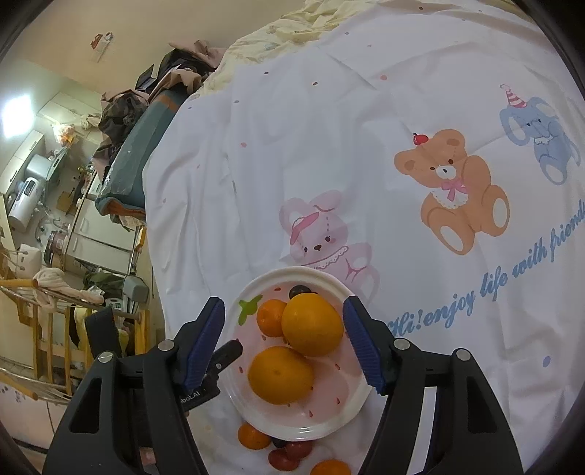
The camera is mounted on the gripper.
> Tell me whether the surface at (302,235) is closer to the camera than the surface at (244,190).
yep
> Does the surface at (171,355) sit beyond the 0.04 metres mark from the camera?
yep
> how far is it the surface at (131,321) to the surface at (163,122)
Report lengths in m.
1.875 metres
